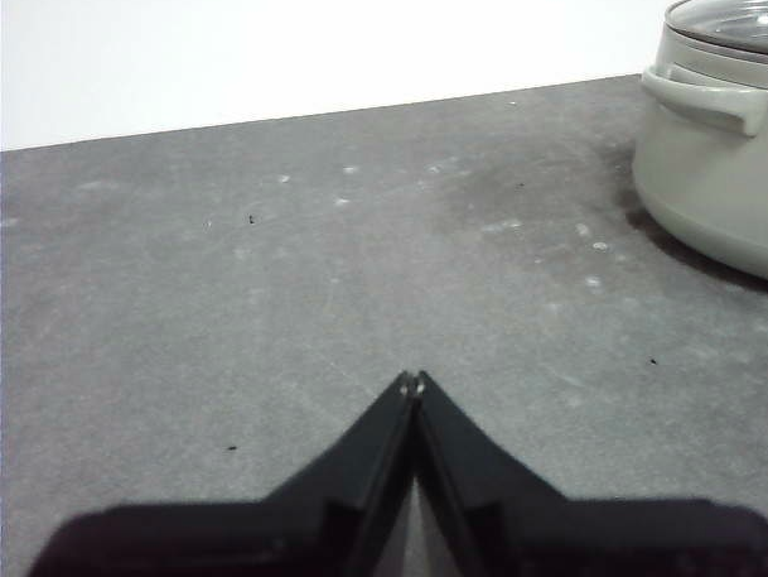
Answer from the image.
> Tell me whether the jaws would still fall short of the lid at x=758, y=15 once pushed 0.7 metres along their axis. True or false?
false
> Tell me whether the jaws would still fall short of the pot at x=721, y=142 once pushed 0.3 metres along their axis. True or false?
false
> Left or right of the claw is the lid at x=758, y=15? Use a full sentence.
The lateral correction needed for the lid at x=758, y=15 is to the right.
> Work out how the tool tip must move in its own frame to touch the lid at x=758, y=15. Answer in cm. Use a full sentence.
The fingertips will meet the lid at x=758, y=15 after a gripper-frame move of 24.9 centimetres right, 10.2 centimetres up and 33.7 centimetres forward.
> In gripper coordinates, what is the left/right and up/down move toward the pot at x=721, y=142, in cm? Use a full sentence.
To line the gripper up with the pot at x=721, y=142 in its own frame, it should move 17.2 centimetres right and 2.9 centimetres up.
